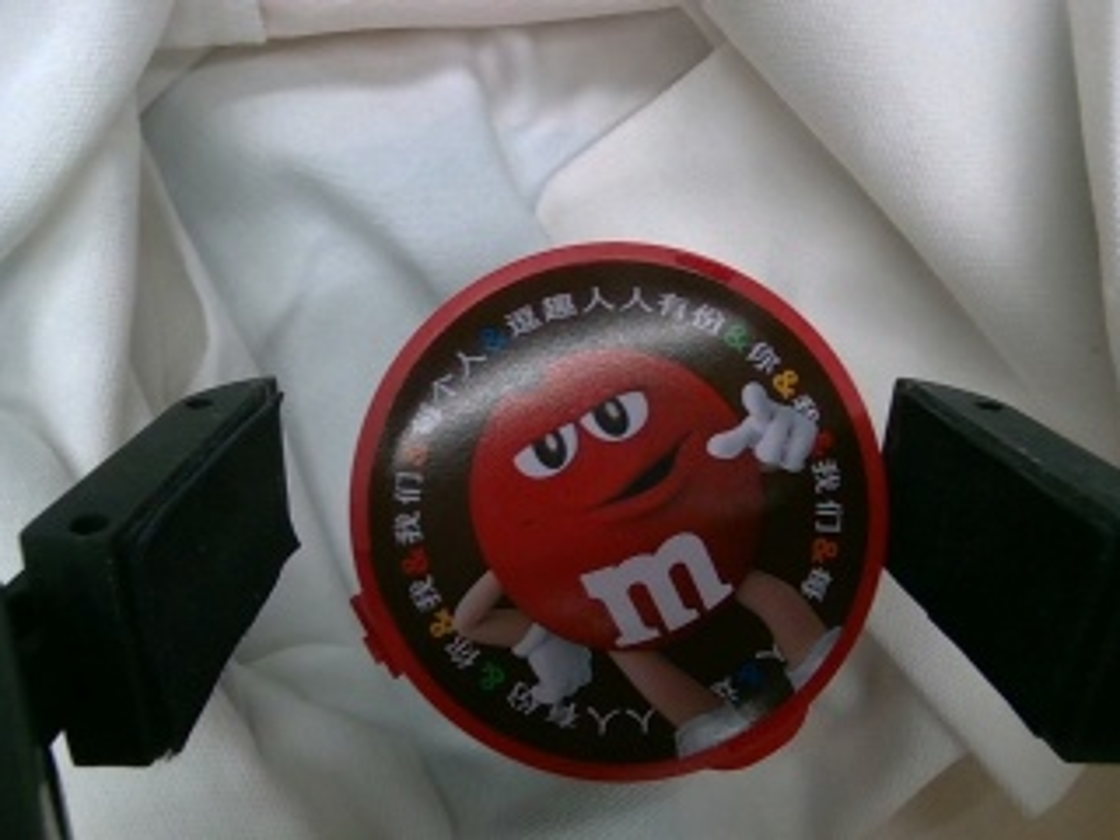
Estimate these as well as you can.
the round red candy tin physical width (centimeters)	5.5
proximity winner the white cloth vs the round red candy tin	round red candy tin
